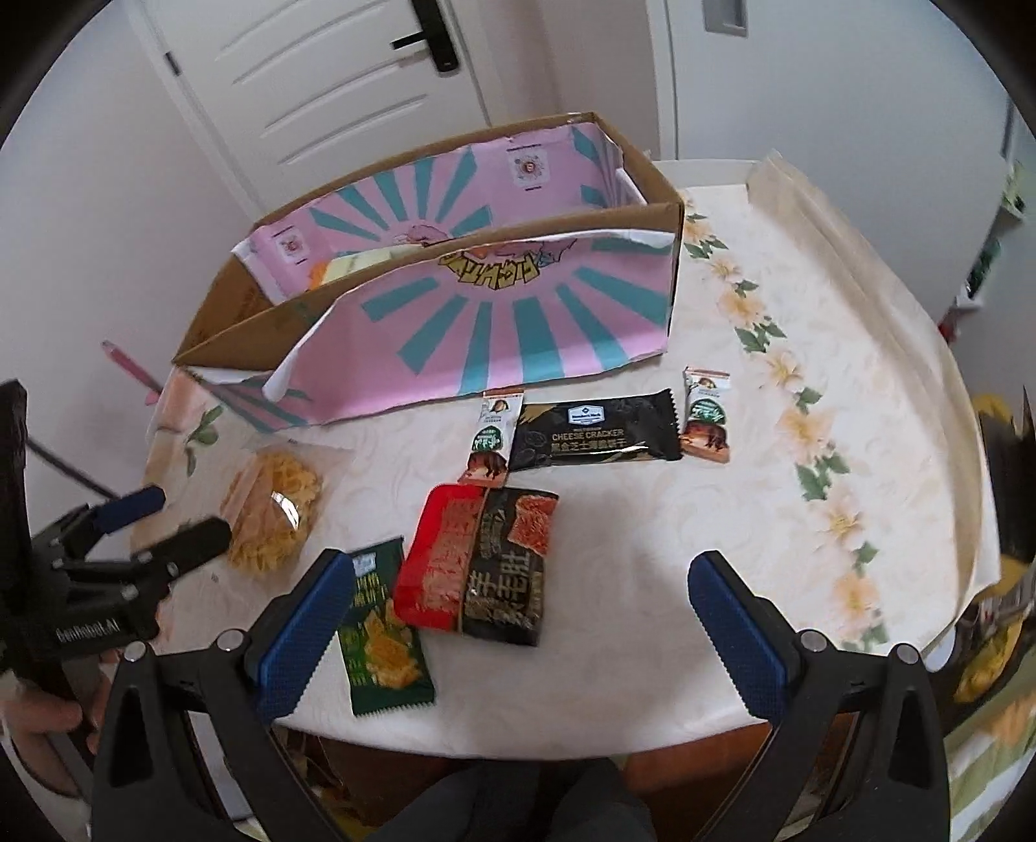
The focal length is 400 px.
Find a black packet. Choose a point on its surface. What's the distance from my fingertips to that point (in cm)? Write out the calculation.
Where the fingertips would meet: at (521, 552), depth ≈ 12.9 cm
Black packet: at (613, 428), depth ≈ 20.0 cm
Forward = object depth − fingertip depth = 20.0 − 12.9 = 7.1 cm
Right of the fingertips ≈ 4.8 cm
Down from the fingertips ≈ -4.4 cm
Straight-line distance = √(forward² + right² + down²) = √(7.1² + 4.8² + (-4.4)²) = 9.6 cm
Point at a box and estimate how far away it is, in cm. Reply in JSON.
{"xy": [526, 247], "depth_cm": 15.3}
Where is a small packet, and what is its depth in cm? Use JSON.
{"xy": [703, 436], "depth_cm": 18.9}
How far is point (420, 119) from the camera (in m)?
0.781
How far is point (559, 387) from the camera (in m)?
0.226
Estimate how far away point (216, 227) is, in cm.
77.5
